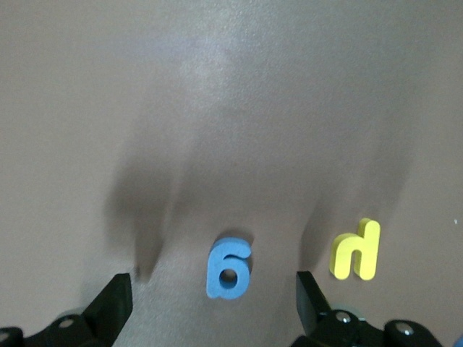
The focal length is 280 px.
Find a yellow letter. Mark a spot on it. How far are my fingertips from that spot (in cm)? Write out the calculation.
Where the fingertips would meet: at (214, 276), depth ≈ 16.4 cm
Yellow letter: at (365, 242), depth ≈ 15.1 cm
Forward = object depth − fingertip depth = 15.1 − 16.4 = -1.3 cm
Right of the fingertips ≈ 8.3 cm
Down from the fingertips ≈ -2.3 cm
Distance = √(forward² + right² + down²) = √((-1.3)² + 8.3² + (-2.3)²) = 8.7 cm
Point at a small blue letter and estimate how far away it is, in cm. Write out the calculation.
Position in the image: (228, 253)
Opposite edges: (227, 298), (229, 237)
Span in the image = √((229 − 227)² + (298 − 237)²) = 61 px
Actual span ≈ 3.4 cm
Depth = focal length × actual span ÷ span in the image = 280 × 3.4 ÷ 61 = 15.6 cm
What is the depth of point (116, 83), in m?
0.145
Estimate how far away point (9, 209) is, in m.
0.151
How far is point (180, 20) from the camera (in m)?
0.143
